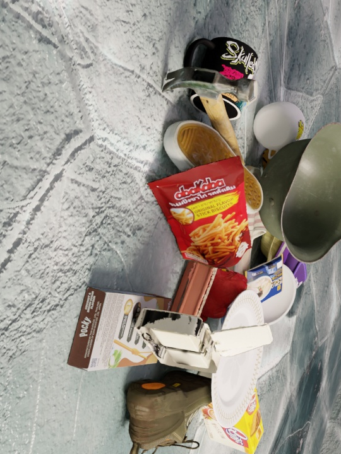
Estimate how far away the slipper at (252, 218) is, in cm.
118.2
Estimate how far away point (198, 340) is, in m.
0.80
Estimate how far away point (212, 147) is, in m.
0.89
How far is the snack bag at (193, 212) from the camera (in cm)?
90.1
